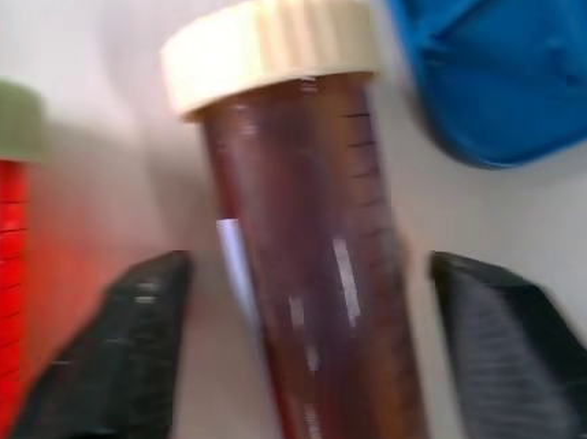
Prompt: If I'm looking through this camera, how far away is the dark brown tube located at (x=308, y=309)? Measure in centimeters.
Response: 8.6 cm

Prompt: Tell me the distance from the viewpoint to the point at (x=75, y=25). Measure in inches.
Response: 4.1 in

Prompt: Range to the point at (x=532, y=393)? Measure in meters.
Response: 0.068 m

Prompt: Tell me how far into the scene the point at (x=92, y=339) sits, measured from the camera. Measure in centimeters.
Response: 7.4 cm

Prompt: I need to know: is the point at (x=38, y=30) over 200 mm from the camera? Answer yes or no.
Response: no

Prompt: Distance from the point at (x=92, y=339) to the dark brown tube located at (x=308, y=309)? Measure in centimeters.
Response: 3.3 cm

